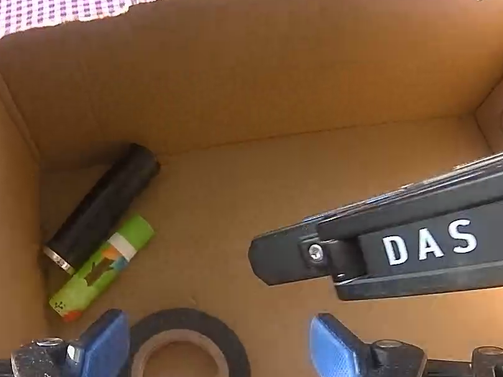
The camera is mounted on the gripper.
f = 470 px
Prompt: Where the black tube near x=110, y=198 currently is, that's where the green tube near x=99, y=272 should go; what's the move in the camera's left/right, up/down and forward/back directions? [millimeters] Use signs: + is right and down and forward. Answer in JSON.
Response: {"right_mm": 2, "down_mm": -35, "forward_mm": 13}

Prompt: The cardboard box near x=279, y=109 is the goal: which vertical direction on screen gets the black tube near x=110, y=198 there? Answer in JSON.
Response: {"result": "up"}

Prompt: In this image, would the green tube near x=99, y=272 be right or left of the tape roll? Answer in JSON.
Response: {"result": "left"}

